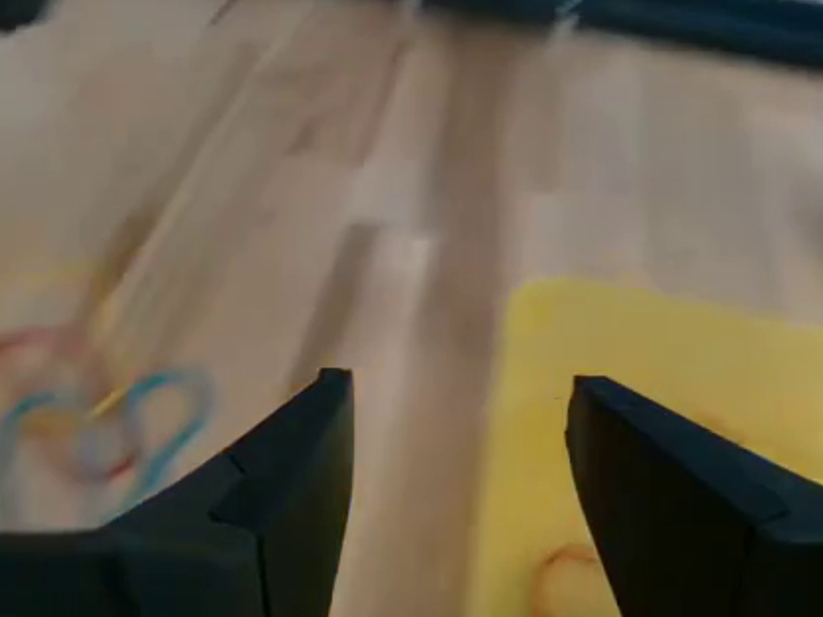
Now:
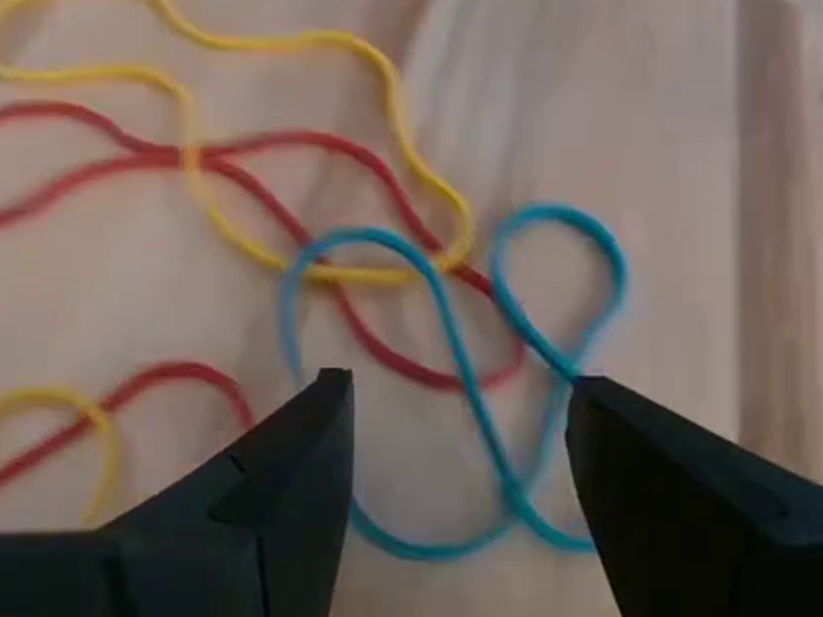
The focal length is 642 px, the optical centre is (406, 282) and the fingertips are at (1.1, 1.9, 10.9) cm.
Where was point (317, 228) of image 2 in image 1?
[34, 394]
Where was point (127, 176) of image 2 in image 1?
out of view
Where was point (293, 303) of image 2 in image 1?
[11, 438]
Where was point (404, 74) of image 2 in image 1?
[118, 289]
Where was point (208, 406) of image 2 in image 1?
out of view
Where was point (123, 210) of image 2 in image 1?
out of view
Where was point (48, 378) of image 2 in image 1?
out of view
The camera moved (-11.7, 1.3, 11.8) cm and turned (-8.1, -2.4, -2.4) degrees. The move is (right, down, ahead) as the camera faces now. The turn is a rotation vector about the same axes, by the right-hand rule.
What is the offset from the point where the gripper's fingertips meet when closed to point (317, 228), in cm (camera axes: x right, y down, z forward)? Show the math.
Match in image 1: (34, 394)
Lens distortion: small
With the camera's turn undone = (34, 394) rotated by (8.1, 2.4, 2.4) degrees = (71, 286)
Shift in x = 71 − 317 = -246 px
Pixels from centre = 71 − 406 = -335 px
Depth = (focal length × move right − pixels from centre × move ahead) / shift = (642 × (-11.7) − (-335) × 11.8) / (-246) = (-7511.4 − (-3953)) / (-246) = -3558.4 / (-246) = 14.5 cm
Right of the camera = (x − centre x) × depth / focal length = (317 − 406) × 14.5 / 642 = -2.0 cm
Down from the camera = (y − centre y) × depth / focal length = (228 − 282) × 14.5 / 642 = -1.2 cm
From the fingertips = (right, down, depth) − fingertips = (-2.0, -1.2, 14.5) − (1.1, 1.9, 10.9) = (-3.1, -3.1, 3.6) cm
Between the fingers? no
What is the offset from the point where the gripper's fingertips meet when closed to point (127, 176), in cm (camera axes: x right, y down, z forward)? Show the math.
Match in image 1: out of view, so can't triangulate
Estimated depth ≈ 14.5 cm
Right of the camera = (x − centre x) × depth / focal length = (127 − 406) × 14.5 / 642 = -6.3 cm
Down from the camera = (y − centre y) × depth / focal length = (176 − 282) × 14.5 / 642 = -2.4 cm
From the fingertips = (right, down, depth) − fingertips = (-6.3, -2.4, 14.5) − (1.1, 1.9, 10.9) = (-7.4, -4.3, 3.6) cm
Between the fingers? no
